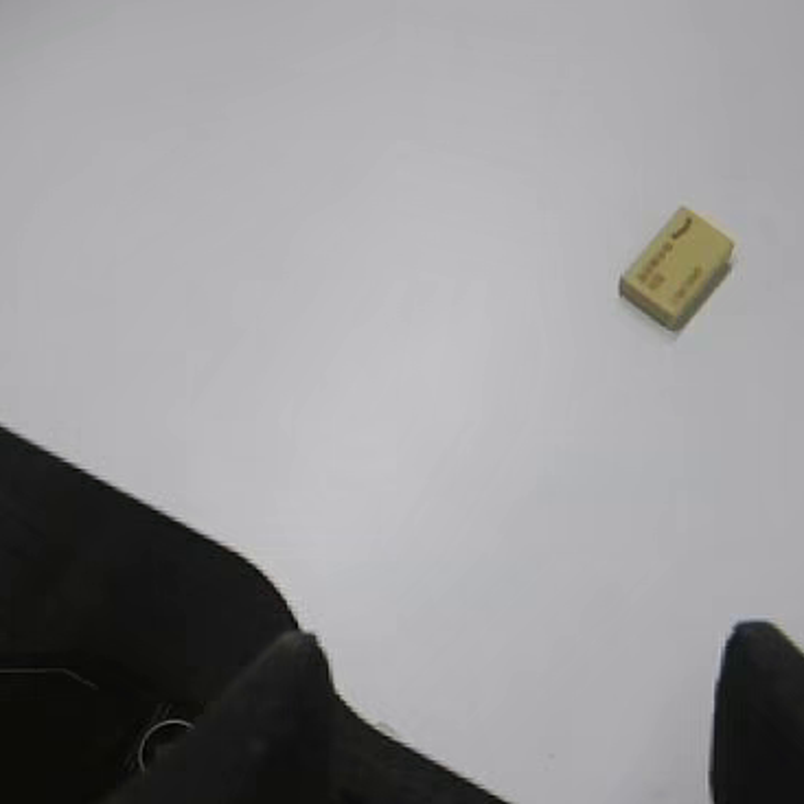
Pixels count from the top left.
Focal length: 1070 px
For a two-finger grasp, how wide is the eraser at (x=684, y=261) in millimetres? A rough figure will do.
24 millimetres
Measure the eraser at (x=684, y=261) for me, longest side.
A. 34 millimetres B. 18 millimetres
A
How far off is the eraser at (x=684, y=261) from whoever took this picture?
A. 330 millimetres B. 155 millimetres C. 226 millimetres D. 107 millimetres
A
